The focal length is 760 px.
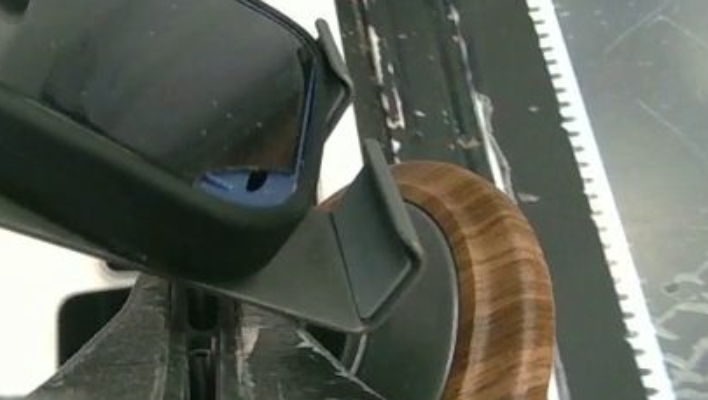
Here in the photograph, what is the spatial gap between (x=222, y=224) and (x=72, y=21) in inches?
1.34

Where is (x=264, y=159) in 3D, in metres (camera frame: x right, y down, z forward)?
(-0.013, -0.006, 0.105)

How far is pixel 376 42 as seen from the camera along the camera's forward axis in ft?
1.802

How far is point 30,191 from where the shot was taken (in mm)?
81

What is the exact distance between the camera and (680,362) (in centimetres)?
47.3

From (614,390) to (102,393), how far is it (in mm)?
436

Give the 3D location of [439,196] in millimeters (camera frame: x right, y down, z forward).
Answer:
(15, -1, 146)

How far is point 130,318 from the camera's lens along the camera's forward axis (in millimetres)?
100

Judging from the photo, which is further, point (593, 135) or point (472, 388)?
point (593, 135)

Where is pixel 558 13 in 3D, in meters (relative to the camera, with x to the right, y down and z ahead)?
(0.138, -0.131, 0.552)

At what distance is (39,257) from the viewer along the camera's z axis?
0.498 meters

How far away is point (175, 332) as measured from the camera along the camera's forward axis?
9.7cm

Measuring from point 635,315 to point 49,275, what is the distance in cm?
37.0

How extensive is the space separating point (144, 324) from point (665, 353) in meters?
0.433

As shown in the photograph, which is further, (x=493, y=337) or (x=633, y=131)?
(x=633, y=131)

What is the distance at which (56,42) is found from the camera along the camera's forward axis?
9.1cm

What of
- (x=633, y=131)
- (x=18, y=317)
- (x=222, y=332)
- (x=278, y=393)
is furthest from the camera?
(x=633, y=131)

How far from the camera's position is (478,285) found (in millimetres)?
128

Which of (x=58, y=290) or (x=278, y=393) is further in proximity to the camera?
(x=58, y=290)

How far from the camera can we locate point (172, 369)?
0.085 m

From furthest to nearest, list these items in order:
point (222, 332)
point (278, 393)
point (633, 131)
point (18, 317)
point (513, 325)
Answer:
point (633, 131), point (18, 317), point (513, 325), point (222, 332), point (278, 393)

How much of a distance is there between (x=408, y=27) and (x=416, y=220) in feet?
1.408

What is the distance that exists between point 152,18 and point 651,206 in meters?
0.452
